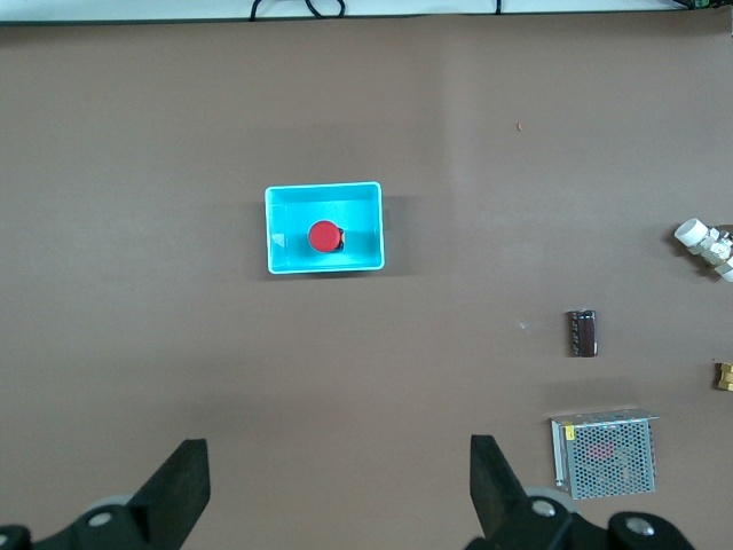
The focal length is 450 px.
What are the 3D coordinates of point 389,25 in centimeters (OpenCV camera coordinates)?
(2.8, -35.4, 61.4)

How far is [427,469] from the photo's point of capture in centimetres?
61.7

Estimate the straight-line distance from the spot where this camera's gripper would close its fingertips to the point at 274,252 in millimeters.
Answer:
435

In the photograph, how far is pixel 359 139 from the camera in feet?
2.020

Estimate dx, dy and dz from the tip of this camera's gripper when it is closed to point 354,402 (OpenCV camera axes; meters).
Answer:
(-0.011, 0.109, 0.454)

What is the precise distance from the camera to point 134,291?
24.52 inches

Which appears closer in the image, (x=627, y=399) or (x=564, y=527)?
(x=564, y=527)

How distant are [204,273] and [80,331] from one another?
0.197m

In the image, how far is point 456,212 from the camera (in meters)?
0.614

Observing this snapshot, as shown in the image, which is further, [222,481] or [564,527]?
[222,481]

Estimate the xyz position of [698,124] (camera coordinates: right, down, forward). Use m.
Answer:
(0.452, -0.215, 0.606)

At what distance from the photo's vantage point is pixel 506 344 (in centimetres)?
61.4

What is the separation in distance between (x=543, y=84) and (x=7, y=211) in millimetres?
775

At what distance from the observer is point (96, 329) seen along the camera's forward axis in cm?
62.4

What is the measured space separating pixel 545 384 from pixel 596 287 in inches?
5.97

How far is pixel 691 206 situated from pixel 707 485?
0.386 meters

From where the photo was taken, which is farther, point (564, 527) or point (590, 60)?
point (590, 60)

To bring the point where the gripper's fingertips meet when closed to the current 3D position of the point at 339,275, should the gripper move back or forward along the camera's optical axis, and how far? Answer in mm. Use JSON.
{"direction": "forward", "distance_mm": 453}

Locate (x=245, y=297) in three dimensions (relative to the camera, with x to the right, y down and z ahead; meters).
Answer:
(-0.174, 0.024, 0.620)

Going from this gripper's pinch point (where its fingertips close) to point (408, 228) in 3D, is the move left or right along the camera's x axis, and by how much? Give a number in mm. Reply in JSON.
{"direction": "right", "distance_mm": 63}

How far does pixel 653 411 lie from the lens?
0.611 meters

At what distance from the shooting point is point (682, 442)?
61.0cm

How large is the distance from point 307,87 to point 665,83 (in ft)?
1.626

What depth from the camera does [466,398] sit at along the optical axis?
0.616m

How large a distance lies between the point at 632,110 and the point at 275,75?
0.498m
